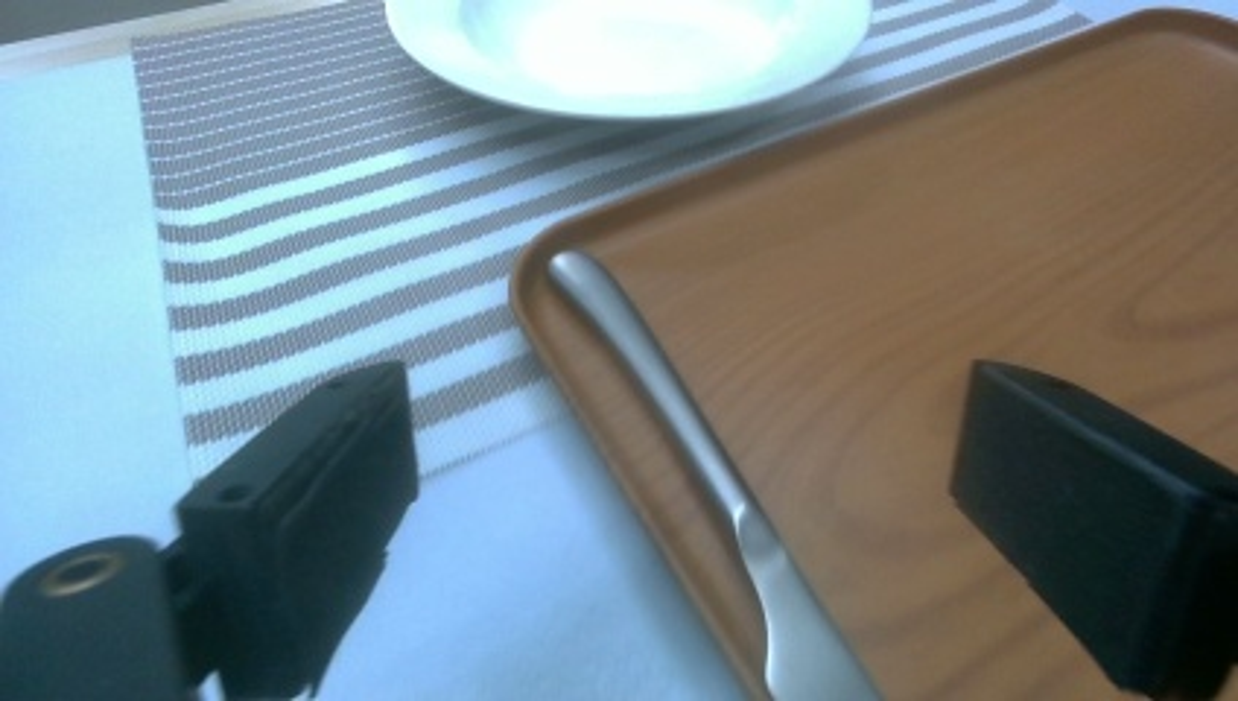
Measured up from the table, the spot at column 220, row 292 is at 0.0 cm.
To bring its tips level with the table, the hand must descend 6.5 cm.
